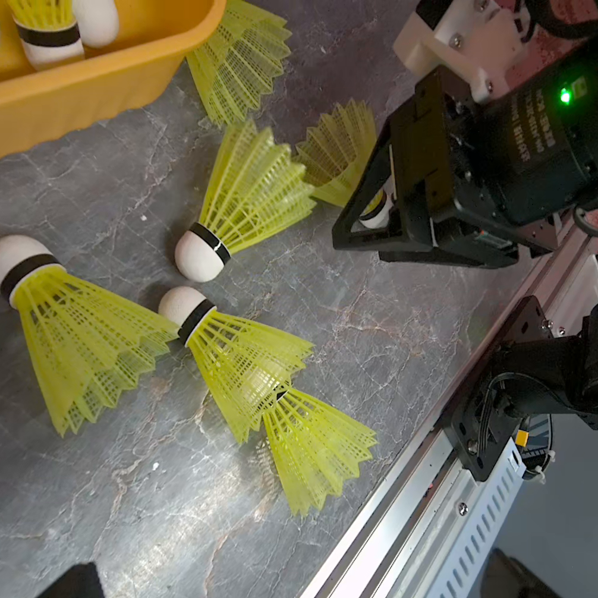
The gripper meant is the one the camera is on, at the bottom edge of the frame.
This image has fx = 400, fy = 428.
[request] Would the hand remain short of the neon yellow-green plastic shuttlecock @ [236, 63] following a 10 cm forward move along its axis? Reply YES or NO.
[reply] YES
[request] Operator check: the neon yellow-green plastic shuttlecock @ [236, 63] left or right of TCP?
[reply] left
